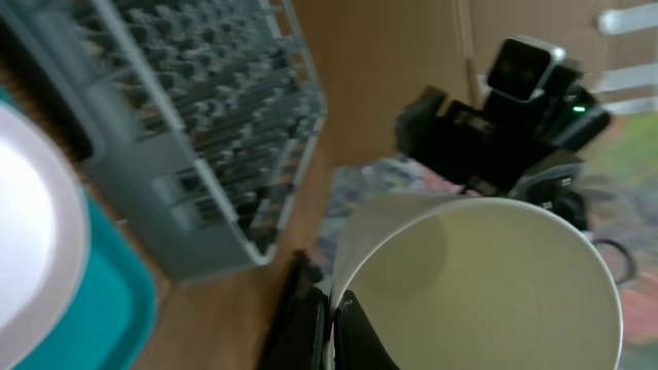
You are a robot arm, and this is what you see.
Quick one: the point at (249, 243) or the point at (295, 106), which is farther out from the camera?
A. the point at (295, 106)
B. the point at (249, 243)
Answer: A. the point at (295, 106)
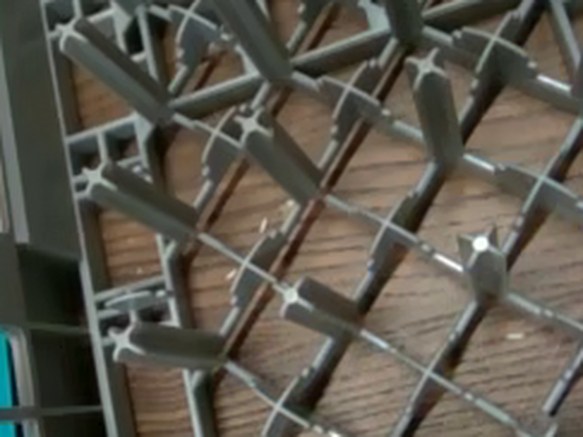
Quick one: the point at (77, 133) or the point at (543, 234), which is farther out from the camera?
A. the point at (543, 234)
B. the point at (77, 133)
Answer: B. the point at (77, 133)
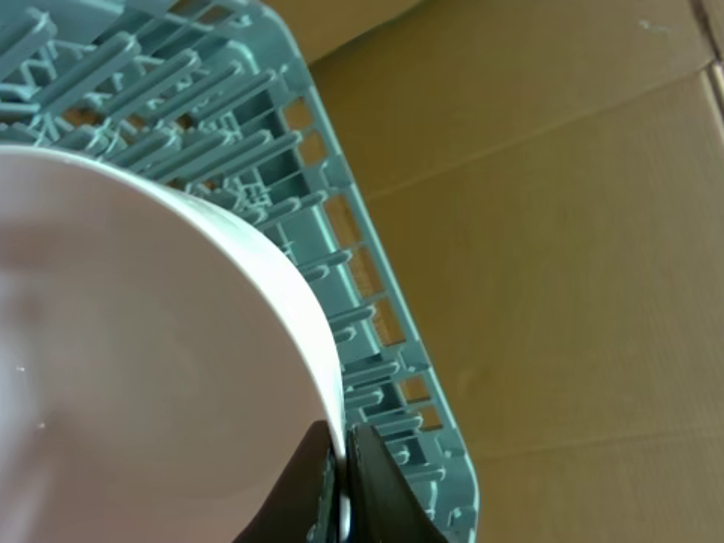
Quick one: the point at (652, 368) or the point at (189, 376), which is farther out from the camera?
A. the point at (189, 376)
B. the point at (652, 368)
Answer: B. the point at (652, 368)
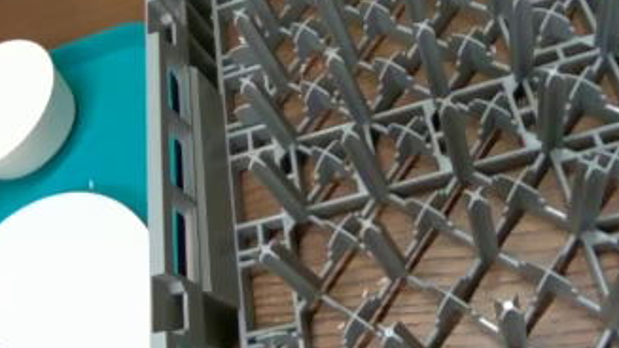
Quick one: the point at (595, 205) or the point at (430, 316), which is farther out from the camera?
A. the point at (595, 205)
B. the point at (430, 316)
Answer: B. the point at (430, 316)
